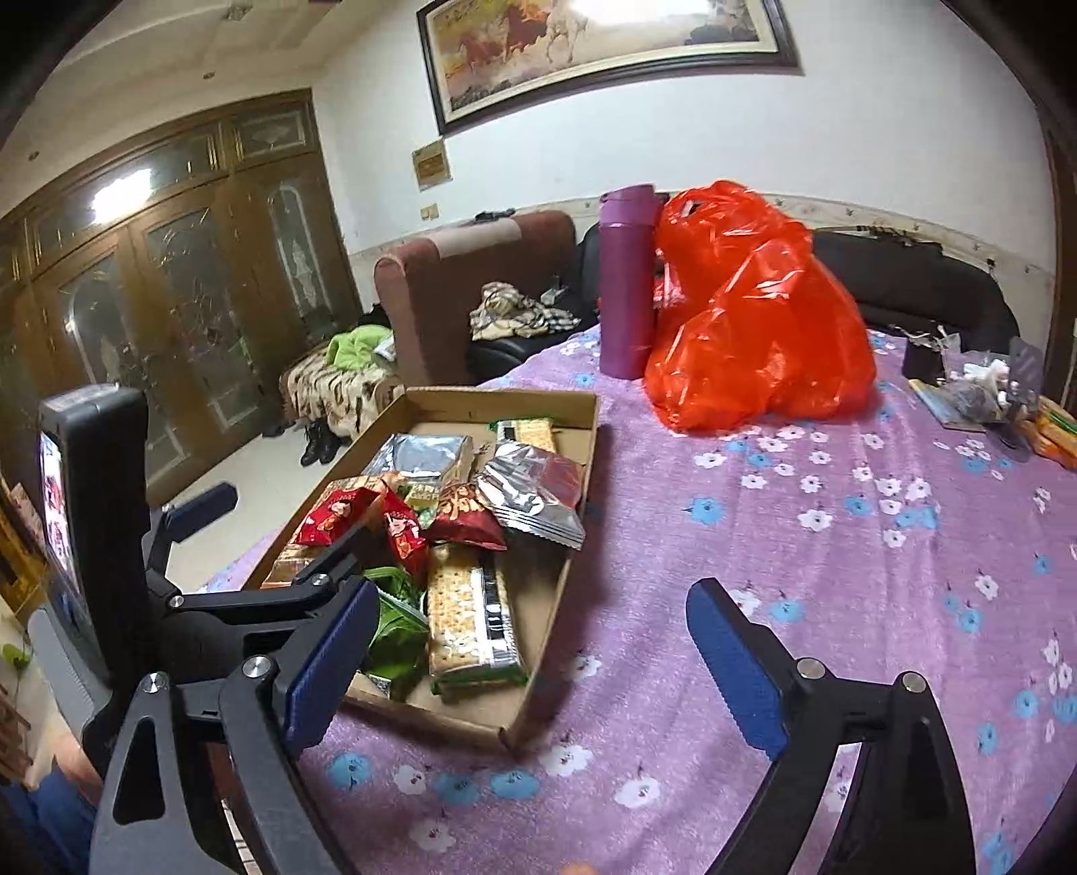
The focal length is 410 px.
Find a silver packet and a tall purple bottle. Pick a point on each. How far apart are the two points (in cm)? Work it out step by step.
Silver packet: pixel (539, 492), depth ≈ 23.7 cm
Tall purple bottle: pixel (625, 283), depth ≈ 41.4 cm
Gap across the image ≈ 23.5 cm
Depth gap = 41.4 - 23.7 = 17.7 cm
Total distance = √(gap across the image² + depth gap²) = √(23.5² + 17.7²) = 29.4 cm
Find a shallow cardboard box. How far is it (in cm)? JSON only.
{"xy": [511, 397], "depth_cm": 39.5}
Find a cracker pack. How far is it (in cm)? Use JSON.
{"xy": [472, 620], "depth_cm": 21.2}
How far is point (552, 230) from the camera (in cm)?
164.9
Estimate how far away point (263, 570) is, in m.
0.24
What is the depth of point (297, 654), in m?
0.07
